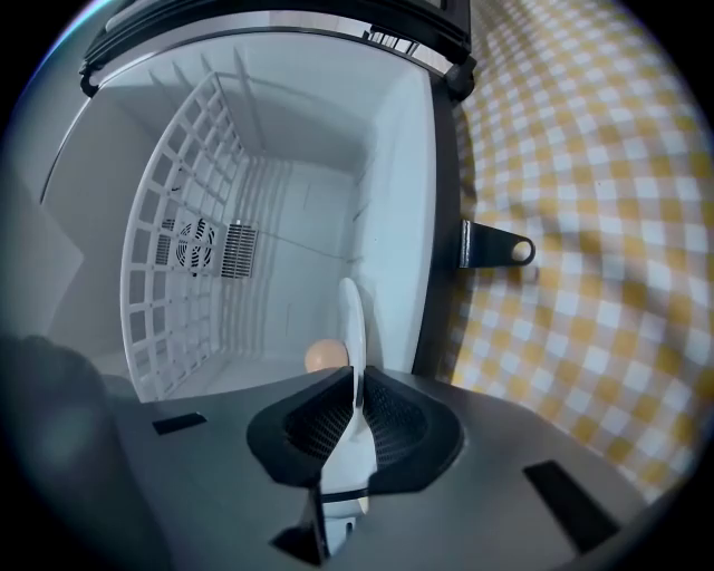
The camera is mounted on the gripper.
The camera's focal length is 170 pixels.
the depth at the point at <431, 261>?
8.7 centimetres
how far is the point at <228, 355> from the point at <445, 276> in real life
32.6 centimetres
Locate the fridge and estimate the distance from the camera (cm). Not visible? Then just say "absent".
<279, 189>, 24.9 centimetres
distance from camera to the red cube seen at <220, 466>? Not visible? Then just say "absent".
absent
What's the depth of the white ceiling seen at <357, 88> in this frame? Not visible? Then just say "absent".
absent
